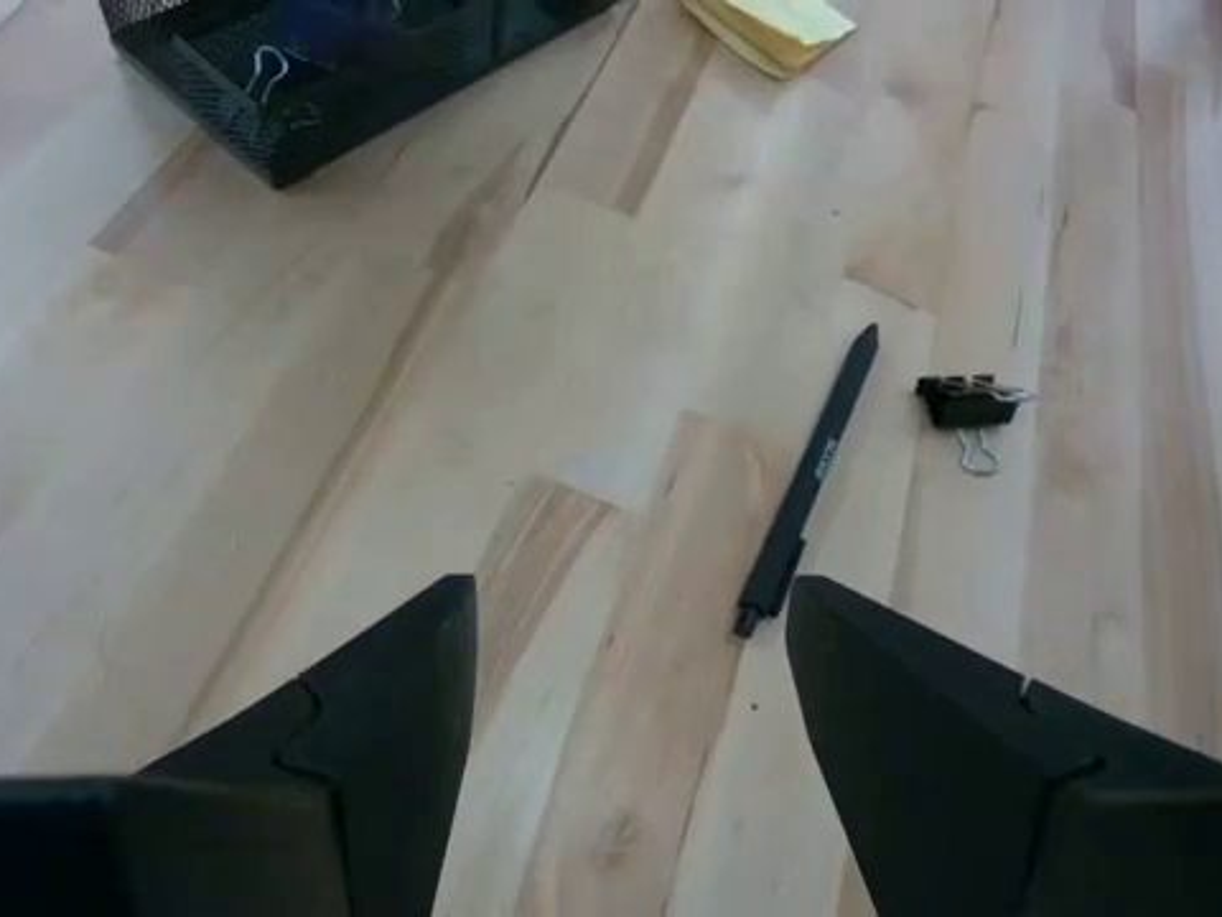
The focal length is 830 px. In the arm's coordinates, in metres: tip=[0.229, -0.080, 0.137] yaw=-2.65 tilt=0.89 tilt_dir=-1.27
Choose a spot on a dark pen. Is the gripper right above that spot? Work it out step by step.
Dark pen: at (810, 480)
Where the gripper would land: (480, 781)
Offset right in the picture: about 0.109 m
Offset up in the picture: about 0.103 m
Picture right, in the arm's axes = (cos(yaw), sin(yaw)) = (cos(-2.65), sin(-2.65)) = (-0.882, -0.472)
Picture up, in the arm's axes = (-sin(yaw), cos(yaw)) = (0.472, -0.882)
Move = offset right * picture right + offset up * picture up = 0.109 * (-0.882, -0.472) + 0.103 * (0.472, -0.882) = (-0.048, -0.142) m
Goal = tip + move = (0.229, -0.080) + (-0.048, -0.142) = (0.181, -0.222) m
Length of the move = sqrt((-0.048)^2 + (-0.142)^2) = 0.150 m
Lined up (within 0.02 m)? 0.150 >= 0.02, so no
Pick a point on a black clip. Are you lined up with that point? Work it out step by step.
Black clip: at (971, 403)
Where the gripper would land: (480, 781)
Offset right in the picture: about 0.177 m
Offset up in the picture: about 0.139 m
Picture right, in the arm's axes = (cos(yaw), sin(yaw)) = (cos(-2.65), sin(-2.65)) = (-0.882, -0.472)
Picture up, in the arm's axes = (-sin(yaw), cos(yaw)) = (0.472, -0.882)
Move = offset right * picture right + offset up * picture up = 0.177 * (-0.882, -0.472) + 0.139 * (0.472, -0.882) = (-0.091, -0.206) m
Goal = tip + move = (0.229, -0.080) + (-0.091, -0.206) = (0.138, -0.286) m
Length of the move = sqrt((-0.091)^2 + (-0.206)^2) = 0.225 m
Lined up (within 0.02 m)? 0.225 >= 0.02, so no
